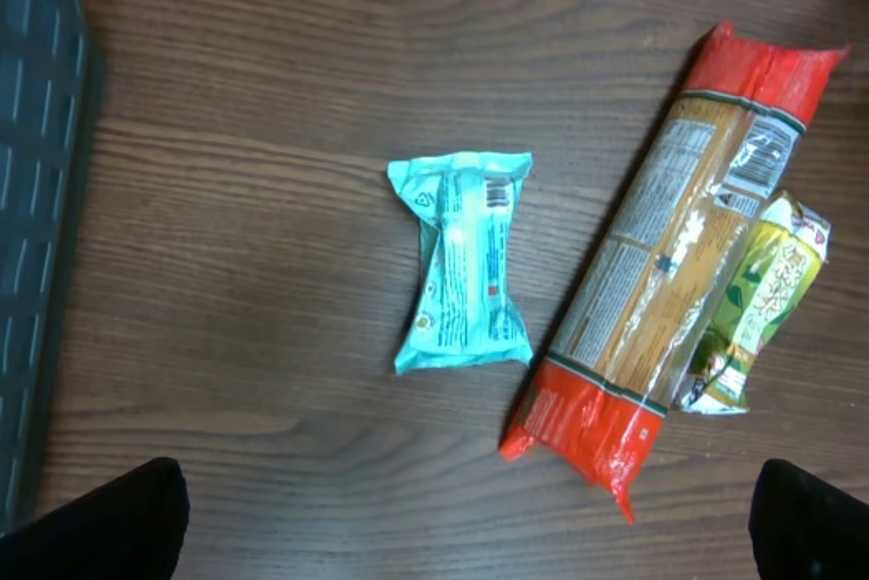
Q: how far are the fingertips from the teal packet at [460, 188]? A rough figure will do. Write numbers in words.
twenty-three centimetres

